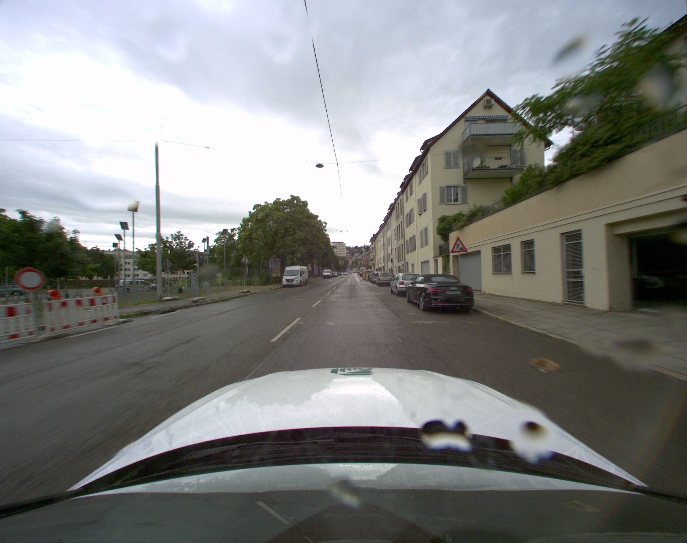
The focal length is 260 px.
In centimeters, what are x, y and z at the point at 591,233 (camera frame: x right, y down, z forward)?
(755, -110, 797)

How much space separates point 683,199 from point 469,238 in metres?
10.7

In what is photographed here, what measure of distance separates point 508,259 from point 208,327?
48.2 ft

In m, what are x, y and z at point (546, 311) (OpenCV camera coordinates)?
(6.30, 1.29, 8.17)

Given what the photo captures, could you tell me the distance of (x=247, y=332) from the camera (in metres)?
6.65

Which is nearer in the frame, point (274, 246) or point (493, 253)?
point (493, 253)

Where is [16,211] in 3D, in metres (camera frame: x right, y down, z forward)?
(-17.73, -3.09, 13.74)

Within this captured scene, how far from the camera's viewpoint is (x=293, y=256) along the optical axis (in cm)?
3455

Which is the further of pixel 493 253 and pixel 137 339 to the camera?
pixel 493 253

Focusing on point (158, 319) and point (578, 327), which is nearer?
point (578, 327)

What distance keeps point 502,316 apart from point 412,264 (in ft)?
82.4

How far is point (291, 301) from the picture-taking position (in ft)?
45.6

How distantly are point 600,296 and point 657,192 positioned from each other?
9.94 ft

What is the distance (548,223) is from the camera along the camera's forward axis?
9736mm

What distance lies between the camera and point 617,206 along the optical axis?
7160 millimetres

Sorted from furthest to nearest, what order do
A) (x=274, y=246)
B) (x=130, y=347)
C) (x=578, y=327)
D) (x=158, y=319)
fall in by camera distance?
(x=274, y=246) > (x=158, y=319) > (x=578, y=327) > (x=130, y=347)

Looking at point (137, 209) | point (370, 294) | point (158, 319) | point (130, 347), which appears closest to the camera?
point (130, 347)

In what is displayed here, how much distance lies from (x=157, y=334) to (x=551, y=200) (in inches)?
536

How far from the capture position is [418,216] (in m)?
29.2

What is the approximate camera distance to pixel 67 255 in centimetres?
1508

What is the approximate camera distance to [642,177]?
6545mm

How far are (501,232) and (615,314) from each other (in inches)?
260

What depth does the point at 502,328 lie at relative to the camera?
6718mm
